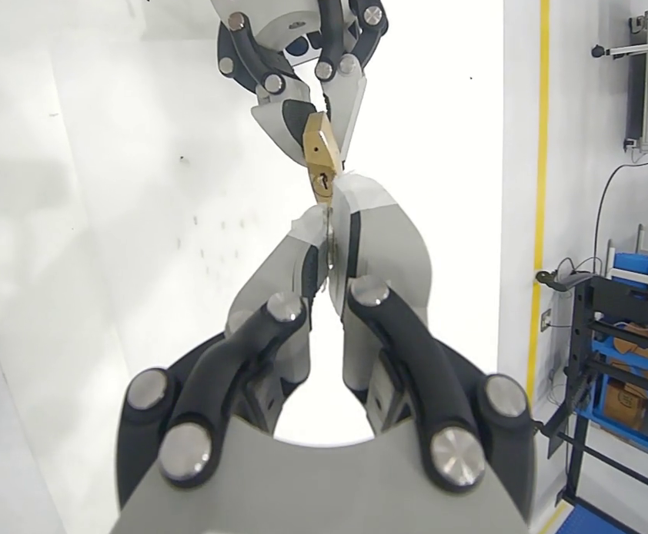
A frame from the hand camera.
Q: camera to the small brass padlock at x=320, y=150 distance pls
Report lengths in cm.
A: The distance between the lens and the small brass padlock at x=320, y=150 is 15.2 cm.
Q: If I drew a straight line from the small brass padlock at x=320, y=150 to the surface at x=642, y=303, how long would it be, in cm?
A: The real-world distance between the small brass padlock at x=320, y=150 and the surface at x=642, y=303 is approximately 250.3 cm.
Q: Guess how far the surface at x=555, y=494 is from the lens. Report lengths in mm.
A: The depth of the surface at x=555, y=494 is 2974 mm.
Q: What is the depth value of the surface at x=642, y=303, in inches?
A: In camera coordinates, the surface at x=642, y=303 has a depth of 78.0 in.
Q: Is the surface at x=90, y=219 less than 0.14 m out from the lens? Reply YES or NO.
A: NO
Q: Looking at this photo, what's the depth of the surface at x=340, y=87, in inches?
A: The surface at x=340, y=87 is at a depth of 6.4 in.
